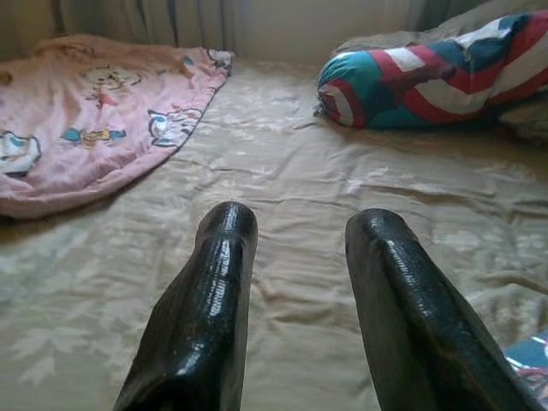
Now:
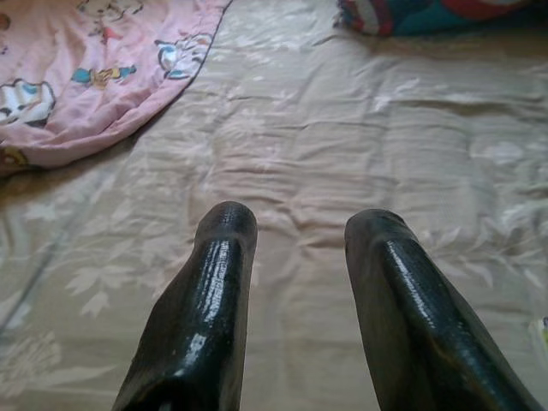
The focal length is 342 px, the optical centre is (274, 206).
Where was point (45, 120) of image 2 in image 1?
[26, 172]
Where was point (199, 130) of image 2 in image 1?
[178, 196]
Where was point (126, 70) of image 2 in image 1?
[116, 134]
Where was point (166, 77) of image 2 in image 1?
[154, 144]
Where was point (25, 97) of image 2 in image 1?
[10, 148]
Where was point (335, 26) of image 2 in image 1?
[315, 114]
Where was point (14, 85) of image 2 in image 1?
[2, 136]
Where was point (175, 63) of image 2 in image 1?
[164, 132]
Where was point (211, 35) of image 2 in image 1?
[201, 111]
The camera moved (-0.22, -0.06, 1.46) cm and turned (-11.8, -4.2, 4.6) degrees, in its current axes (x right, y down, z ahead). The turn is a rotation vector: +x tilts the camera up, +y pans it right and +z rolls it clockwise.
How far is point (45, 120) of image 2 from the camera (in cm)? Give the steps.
In image 1: (26, 172)
Lens distortion: small
Corrected for the turn = (26, 172) rotated by (11.8, 4.2, -4.6) degrees = (50, 121)
Shift in x = 50 − 45 = 5 px, too small to triangulate
Depth ≈ 57.6 cm
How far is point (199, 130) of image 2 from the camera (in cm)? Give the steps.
In image 1: (178, 196)
Lens distortion: small
Corrected for the turn = (178, 196) rotated by (11.8, 4.2, -4.6) degrees = (199, 132)
Shift in y = 132 − 130 = 2 px, too small to triangulate
Depth ≈ 59.4 cm
